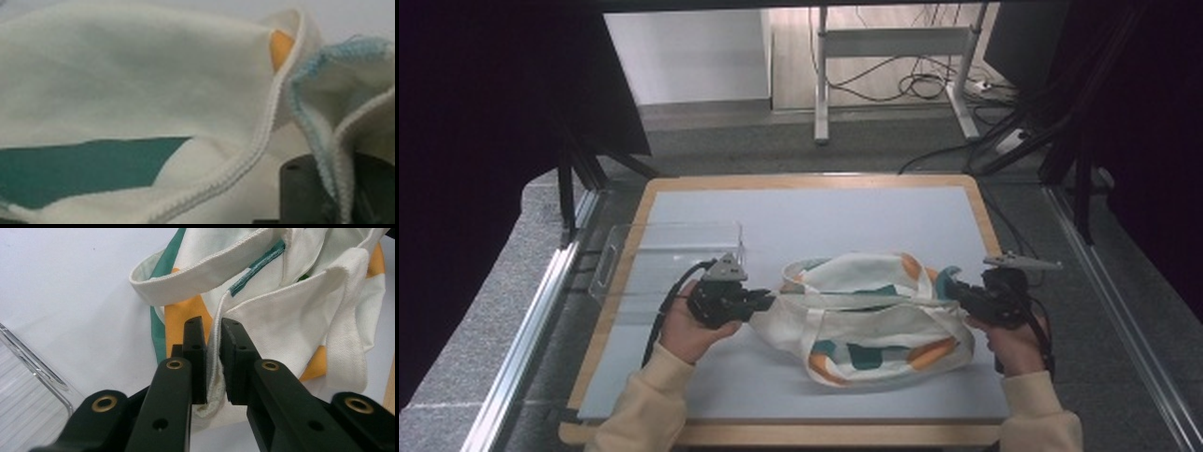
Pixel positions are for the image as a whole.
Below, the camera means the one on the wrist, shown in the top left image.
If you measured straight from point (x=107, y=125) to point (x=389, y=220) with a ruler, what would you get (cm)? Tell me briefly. Somewhere around 19 centimetres.
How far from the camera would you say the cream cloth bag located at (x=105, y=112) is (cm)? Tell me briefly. Depth: 24 centimetres.
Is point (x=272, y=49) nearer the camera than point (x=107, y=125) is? Yes
